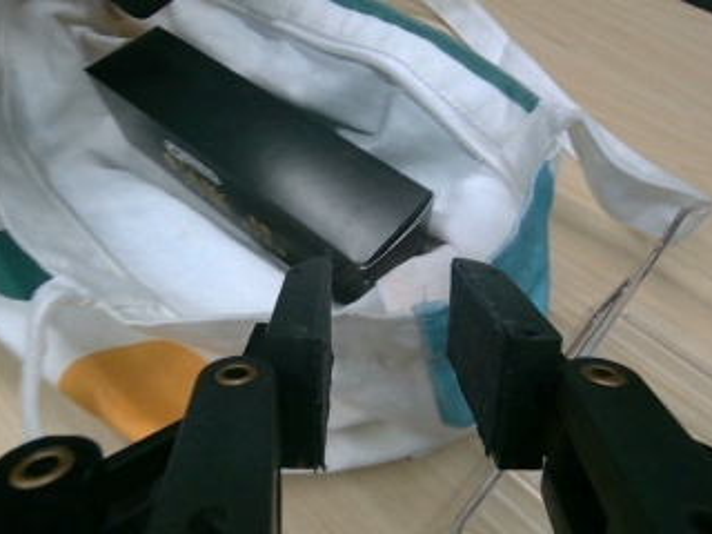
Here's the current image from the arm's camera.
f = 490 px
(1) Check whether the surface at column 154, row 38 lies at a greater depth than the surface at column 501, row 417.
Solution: yes
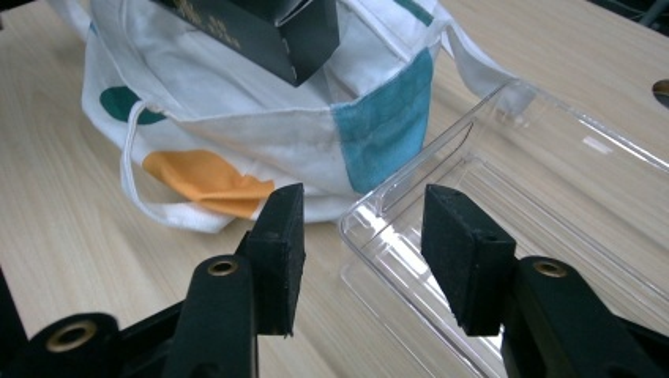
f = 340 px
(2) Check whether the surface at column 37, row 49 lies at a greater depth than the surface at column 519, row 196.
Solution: yes
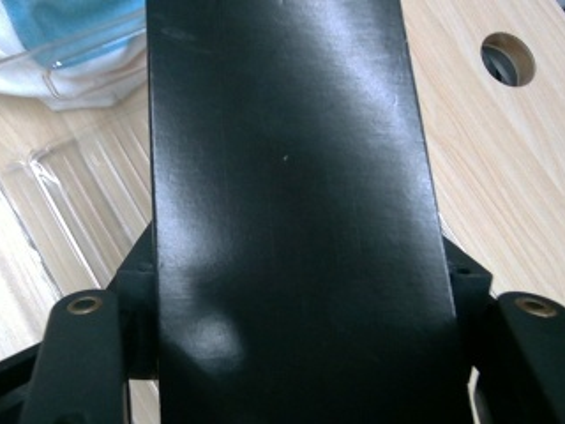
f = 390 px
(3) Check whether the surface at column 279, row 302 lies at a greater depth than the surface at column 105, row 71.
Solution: no
